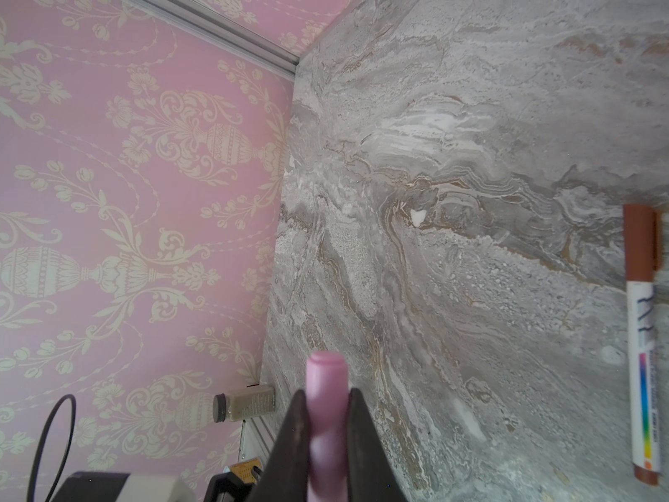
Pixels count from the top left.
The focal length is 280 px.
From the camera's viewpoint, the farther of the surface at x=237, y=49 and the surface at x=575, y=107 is the surface at x=237, y=49.
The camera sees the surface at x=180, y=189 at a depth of 0.565 meters.
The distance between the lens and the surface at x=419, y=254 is 0.301 meters.
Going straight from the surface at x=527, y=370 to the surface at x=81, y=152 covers 0.683 meters.
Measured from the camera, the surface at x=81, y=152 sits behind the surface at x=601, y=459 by 0.294 meters.
